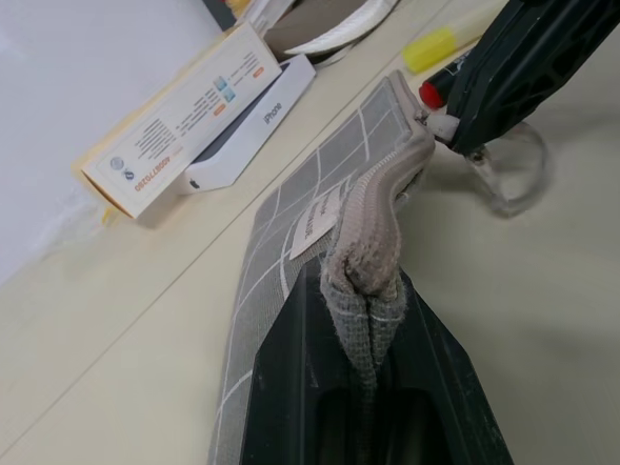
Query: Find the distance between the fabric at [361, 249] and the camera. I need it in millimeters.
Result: 68 millimeters
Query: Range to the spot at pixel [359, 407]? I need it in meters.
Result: 0.062 meters
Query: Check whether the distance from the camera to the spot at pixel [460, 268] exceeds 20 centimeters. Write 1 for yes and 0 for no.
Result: 0
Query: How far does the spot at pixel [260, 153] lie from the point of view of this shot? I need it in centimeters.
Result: 38.1 centimeters
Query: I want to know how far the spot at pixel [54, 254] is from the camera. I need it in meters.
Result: 0.535 meters
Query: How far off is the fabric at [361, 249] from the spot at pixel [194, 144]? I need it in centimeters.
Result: 34.1 centimeters
